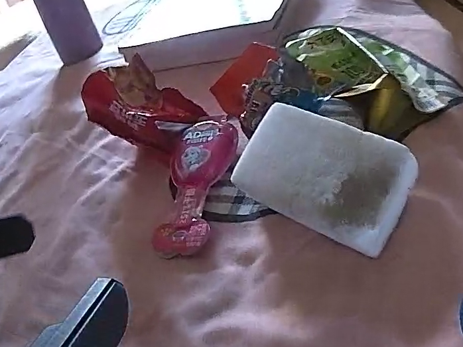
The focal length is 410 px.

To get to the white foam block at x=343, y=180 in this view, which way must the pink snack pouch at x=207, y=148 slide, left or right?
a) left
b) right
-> b
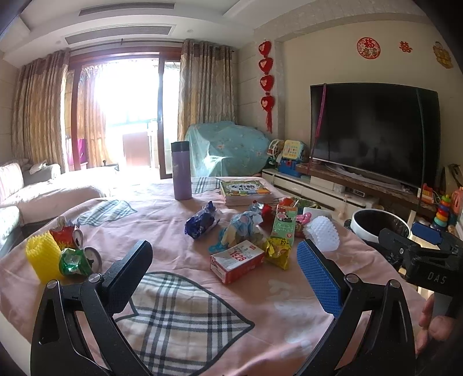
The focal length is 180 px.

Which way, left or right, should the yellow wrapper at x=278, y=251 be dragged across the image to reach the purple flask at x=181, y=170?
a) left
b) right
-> a
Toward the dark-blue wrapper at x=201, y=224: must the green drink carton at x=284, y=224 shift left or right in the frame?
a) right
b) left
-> b
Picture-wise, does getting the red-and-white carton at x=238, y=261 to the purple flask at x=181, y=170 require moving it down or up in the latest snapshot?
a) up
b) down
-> a
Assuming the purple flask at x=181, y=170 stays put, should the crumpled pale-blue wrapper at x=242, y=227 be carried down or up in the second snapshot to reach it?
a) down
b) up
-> b
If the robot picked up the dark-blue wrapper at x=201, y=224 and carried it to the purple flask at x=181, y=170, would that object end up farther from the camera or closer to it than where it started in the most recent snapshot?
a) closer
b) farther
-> b
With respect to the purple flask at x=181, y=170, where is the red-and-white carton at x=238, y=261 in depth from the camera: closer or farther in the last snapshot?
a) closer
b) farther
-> a
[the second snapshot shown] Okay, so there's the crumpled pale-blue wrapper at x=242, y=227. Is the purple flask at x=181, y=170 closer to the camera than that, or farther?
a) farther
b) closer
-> a
